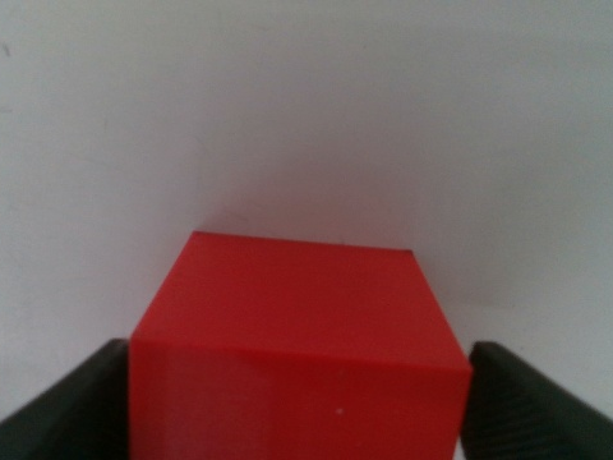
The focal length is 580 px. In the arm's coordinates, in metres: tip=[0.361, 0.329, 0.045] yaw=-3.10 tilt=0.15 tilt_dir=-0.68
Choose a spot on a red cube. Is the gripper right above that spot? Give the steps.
Red cube: pixel (299, 345)
Going straight down, the gripper lands at: (298, 383)
Error right in the picture ~ 0.001 m
Error up in the picture ~ 0.020 m
Picture right, in the arm's axes = (cos(yaw), sin(yaw)) = (cos(-3.10), sin(-3.10)) = (-0.999, -0.042)
Picture up, in the arm's axes = (-sin(yaw), cos(yaw)) = (0.042, -0.999)
Move = error right * picture right + error up * picture up = 0.001 * (-0.999, -0.042) + 0.020 * (0.042, -0.999) = (0.000, -0.020) m
New position = tip + move = (0.361, 0.329) + (0.000, -0.020) = (0.361, 0.309) m
Length of the move = sqrt(0.000**2 + (-0.020)**2) = 0.02000 m
Lined up (within 0.02 m)? 0.02000 >= 0.02, so no
